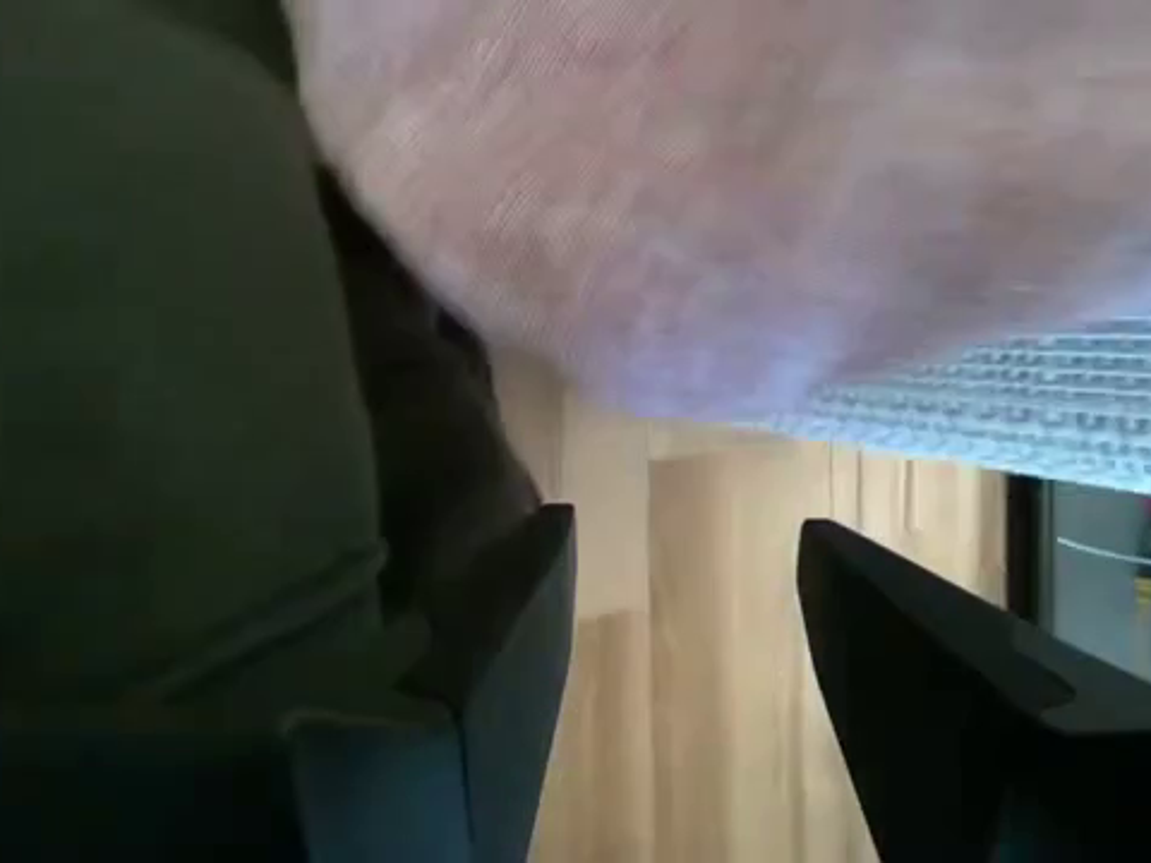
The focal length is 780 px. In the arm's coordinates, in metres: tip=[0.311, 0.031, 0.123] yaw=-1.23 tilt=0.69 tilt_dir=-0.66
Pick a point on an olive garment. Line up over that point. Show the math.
Olive garment: pixel (89, 360)
Where the gripper would land: (373, 490)
Offset right in the image ≈ -0.069 m
Offset up in the image ≈ 0.028 m
Image right, in the arm's axes = (cos(yaw), sin(yaw)) = (cos(-1.23), sin(-1.23)) = (0.334, -0.942)
Image up, in the arm's axes = (-sin(yaw), cos(yaw)) = (0.942, 0.334)
Move = offset right · image right + offset up · image up = -0.069 · (0.334, -0.942) + 0.028 · (0.942, 0.334) = (0.003, 0.074) m
New position = tip + move = (0.311, 0.031) + (0.003, 0.074) = (0.314, 0.105) m
Distance to move = √(0.003² + 0.074²) = 0.074 m
Lined up before moving (within 0.02 m)? 0.074 ≥ 0.02, so no
